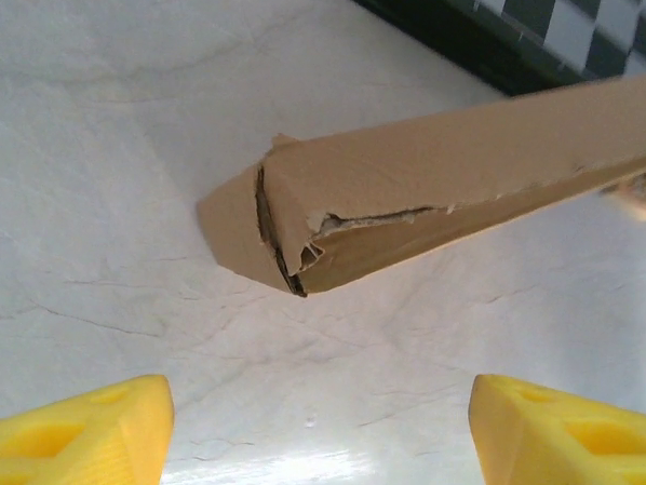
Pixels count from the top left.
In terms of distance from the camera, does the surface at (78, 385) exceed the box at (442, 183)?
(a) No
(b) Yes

b

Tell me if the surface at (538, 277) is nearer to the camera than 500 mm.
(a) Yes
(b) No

a

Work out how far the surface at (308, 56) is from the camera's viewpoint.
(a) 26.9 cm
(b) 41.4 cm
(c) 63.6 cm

a

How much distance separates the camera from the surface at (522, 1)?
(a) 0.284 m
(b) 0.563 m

a

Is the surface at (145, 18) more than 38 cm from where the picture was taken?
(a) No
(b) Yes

a

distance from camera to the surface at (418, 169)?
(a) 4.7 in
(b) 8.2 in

a

